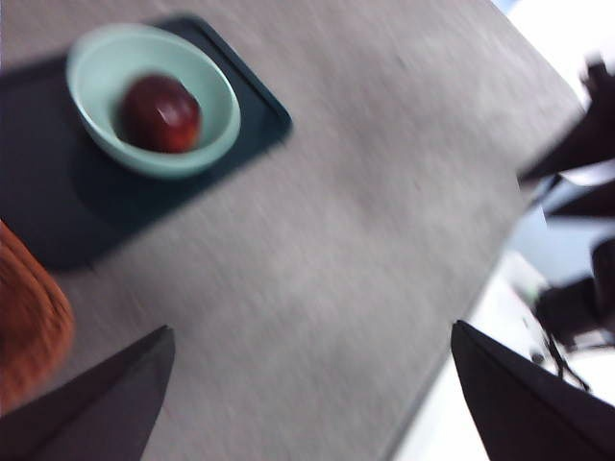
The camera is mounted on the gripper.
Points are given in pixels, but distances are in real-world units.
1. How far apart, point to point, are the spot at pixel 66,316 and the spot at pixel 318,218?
About 24 cm
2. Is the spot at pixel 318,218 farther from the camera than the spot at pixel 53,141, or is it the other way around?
The spot at pixel 318,218
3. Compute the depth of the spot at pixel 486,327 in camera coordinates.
About 45 cm
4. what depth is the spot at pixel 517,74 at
About 73 cm
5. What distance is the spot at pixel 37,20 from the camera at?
About 38 cm
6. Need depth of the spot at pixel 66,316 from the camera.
About 24 cm
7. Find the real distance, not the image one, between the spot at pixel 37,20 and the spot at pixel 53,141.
About 13 cm
